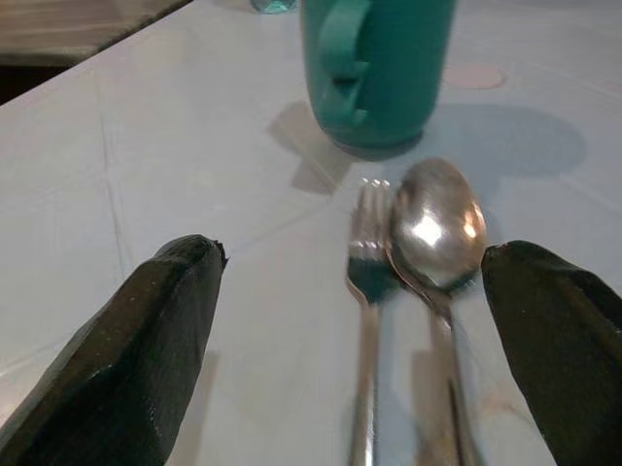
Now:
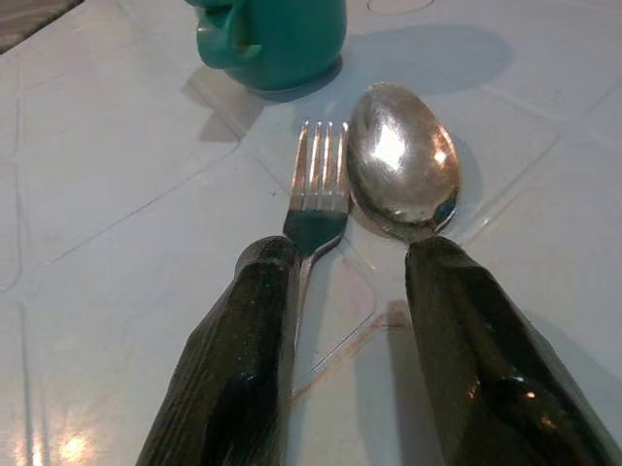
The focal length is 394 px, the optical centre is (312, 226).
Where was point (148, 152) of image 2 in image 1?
[241, 191]
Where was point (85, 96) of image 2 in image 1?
[169, 121]
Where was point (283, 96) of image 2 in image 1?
[368, 155]
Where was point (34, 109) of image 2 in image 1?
[119, 126]
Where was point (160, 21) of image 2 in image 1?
[235, 56]
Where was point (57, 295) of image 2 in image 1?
hidden
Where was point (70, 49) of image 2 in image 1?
[148, 69]
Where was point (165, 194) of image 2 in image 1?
[264, 238]
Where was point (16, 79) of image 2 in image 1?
[97, 92]
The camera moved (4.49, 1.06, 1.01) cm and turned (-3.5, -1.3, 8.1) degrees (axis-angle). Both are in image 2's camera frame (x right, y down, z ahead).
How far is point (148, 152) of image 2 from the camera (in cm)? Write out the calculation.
Match in image 1: (241, 191)
Lens distortion: small
With the camera's turn undone = (241, 191) rotated by (3.5, 1.3, -8.1) degrees = (244, 177)
Shift in x = 244 - 148 = 96 px
Pixels from centre = 244 - 312 = -68 px
Depth = (focal length * move right - pixels from centre * move ahead) / shift = (394 * 4.49 - (-68) * 1.01) / 96 = (1769.06 - (-68.68)) / 96 = 1837.74 / 96 = 19.1 cm
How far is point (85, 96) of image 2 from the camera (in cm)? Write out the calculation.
Match in image 1: (169, 121)
Lens distortion: small
With the camera's turn undone = (169, 121) rotated by (3.5, 1.3, -8.1) degrees = (162, 117)
Shift in x = 162 - 85 = 77 px
Pixels from centre = 162 - 312 = -150 px
Depth = (focal length * move right - pixels from centre * move ahead) / shift = (394 * 4.49 - (-150) * 1.01) / 77 = (1769.06 - (-151.5)) / 77 = 1920.56 / 77 = 24.9 cm
